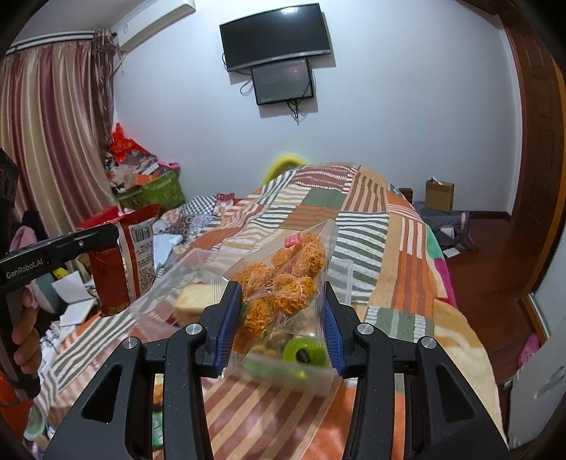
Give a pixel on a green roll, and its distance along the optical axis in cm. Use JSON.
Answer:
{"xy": [304, 352], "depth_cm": 18.3}

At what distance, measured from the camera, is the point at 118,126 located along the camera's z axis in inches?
62.57

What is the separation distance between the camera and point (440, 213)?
3.716 feet

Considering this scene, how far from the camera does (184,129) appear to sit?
1.561 meters

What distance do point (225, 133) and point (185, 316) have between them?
1610 mm

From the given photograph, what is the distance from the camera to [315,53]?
1.024 meters

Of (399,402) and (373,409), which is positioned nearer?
(373,409)

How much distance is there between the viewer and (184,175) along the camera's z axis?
1.790 metres

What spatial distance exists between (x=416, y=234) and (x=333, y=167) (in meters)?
0.387

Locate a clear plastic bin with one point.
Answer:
(348, 280)

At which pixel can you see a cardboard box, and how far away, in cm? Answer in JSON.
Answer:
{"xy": [439, 196], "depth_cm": 109.7}

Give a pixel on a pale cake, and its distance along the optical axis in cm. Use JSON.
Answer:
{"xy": [193, 301], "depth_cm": 20.8}

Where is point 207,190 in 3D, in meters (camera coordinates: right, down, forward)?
(-0.599, -0.387, 1.824)

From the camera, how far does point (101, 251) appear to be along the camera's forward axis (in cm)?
14.8

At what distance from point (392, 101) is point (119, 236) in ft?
5.285

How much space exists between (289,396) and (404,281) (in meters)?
0.274

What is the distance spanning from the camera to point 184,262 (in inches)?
12.79

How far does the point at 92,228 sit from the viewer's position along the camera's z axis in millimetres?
134

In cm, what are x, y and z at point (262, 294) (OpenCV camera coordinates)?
(-0.7, 2.8, 10.2)

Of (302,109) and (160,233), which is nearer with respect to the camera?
(160,233)

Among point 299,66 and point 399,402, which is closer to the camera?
point 399,402
